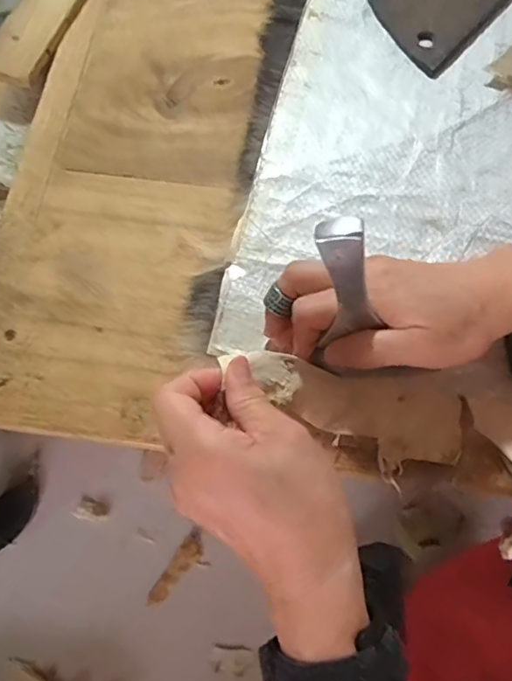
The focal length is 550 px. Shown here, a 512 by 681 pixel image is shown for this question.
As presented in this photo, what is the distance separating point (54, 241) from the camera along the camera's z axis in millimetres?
411

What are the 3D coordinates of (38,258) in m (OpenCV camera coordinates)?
(-0.158, -0.060, 0.407)

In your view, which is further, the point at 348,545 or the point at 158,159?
the point at 158,159

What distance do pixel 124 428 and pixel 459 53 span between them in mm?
407

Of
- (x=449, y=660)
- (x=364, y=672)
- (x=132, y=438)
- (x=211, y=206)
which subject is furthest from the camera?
(x=449, y=660)

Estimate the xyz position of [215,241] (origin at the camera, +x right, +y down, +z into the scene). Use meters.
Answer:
(-0.030, -0.074, 0.411)

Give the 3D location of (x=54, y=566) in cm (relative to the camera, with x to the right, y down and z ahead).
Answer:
(-46.4, 52.0, 132.4)

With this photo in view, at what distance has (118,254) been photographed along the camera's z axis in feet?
1.33

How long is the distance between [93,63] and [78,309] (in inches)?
8.60

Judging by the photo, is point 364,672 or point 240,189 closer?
point 364,672

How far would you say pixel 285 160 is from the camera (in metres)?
0.41

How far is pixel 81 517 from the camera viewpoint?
4.306 ft

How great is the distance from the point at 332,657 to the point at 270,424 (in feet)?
0.36

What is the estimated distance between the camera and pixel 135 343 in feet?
1.26

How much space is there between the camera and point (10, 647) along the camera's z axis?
124.5 centimetres

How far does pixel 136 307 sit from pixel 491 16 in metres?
0.40

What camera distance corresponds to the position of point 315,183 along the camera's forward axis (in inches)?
16.07

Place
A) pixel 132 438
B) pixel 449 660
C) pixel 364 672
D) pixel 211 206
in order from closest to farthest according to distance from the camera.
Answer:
1. pixel 364 672
2. pixel 132 438
3. pixel 211 206
4. pixel 449 660

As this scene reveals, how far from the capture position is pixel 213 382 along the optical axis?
12.15 inches

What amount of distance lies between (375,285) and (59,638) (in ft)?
4.23

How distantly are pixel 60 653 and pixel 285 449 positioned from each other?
1.26m

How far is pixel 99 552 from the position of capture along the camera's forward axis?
137.2 centimetres

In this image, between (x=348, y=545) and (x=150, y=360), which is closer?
(x=348, y=545)
